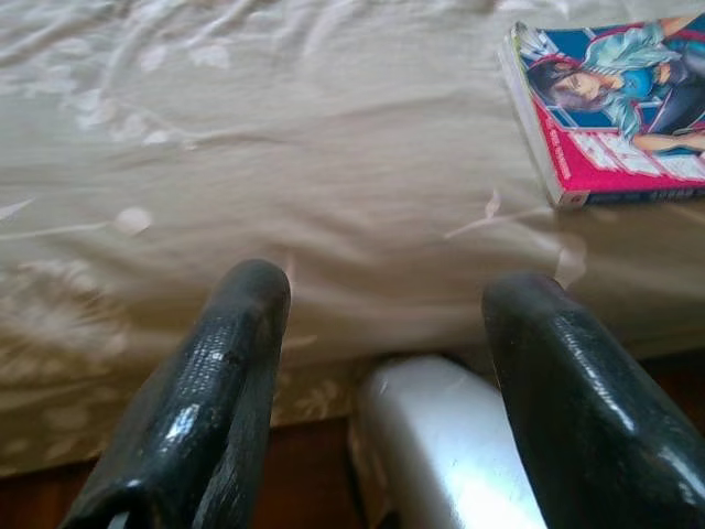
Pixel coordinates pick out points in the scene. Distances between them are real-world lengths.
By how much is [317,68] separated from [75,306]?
0.770ft

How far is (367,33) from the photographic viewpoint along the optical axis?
35.4cm

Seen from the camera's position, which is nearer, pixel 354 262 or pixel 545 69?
pixel 354 262

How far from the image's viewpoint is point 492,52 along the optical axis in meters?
0.350

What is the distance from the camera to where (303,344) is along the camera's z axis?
0.930 feet

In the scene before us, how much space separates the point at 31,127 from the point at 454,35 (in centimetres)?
32.1

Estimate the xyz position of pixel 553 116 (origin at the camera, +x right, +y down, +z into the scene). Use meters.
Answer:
(0.140, -0.103, 0.304)

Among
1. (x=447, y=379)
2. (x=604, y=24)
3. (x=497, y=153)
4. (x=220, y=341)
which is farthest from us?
(x=604, y=24)

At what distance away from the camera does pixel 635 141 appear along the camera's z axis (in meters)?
0.300

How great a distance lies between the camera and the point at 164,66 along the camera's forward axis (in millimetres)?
333

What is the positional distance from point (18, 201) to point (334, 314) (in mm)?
214

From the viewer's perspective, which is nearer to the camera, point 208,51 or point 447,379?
point 447,379

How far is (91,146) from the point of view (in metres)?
0.301

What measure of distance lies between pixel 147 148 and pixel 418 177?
7.29 inches

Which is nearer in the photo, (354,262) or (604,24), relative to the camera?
(354,262)

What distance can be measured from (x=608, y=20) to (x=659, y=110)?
0.114 meters

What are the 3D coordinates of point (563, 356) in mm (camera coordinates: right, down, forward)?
(32, 14, 67)

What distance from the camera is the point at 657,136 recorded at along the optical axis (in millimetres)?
302

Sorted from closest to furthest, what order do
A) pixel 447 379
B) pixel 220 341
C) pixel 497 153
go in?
1. pixel 220 341
2. pixel 447 379
3. pixel 497 153

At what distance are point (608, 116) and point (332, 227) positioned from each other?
8.32 inches

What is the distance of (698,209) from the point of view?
11.67 inches

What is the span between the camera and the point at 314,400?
0.362 m

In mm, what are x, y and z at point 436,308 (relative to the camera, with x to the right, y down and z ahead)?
(54, 28, 286)
